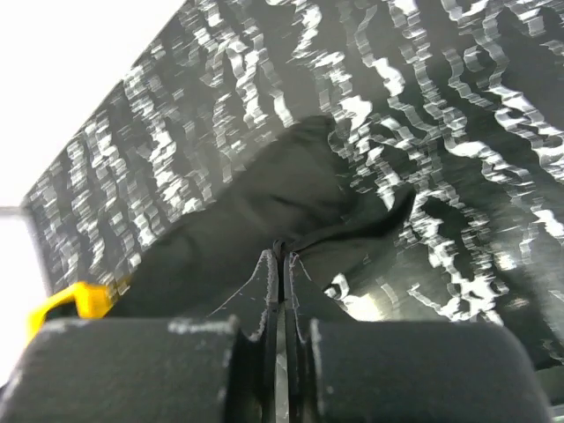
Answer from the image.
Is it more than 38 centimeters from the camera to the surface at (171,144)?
yes
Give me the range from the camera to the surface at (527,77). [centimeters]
34.5 centimeters
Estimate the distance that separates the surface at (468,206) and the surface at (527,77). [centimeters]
14.0 centimeters
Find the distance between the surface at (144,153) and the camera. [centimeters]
64.5 centimeters
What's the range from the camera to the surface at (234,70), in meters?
0.536 meters
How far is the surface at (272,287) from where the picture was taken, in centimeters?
10.3 centimeters
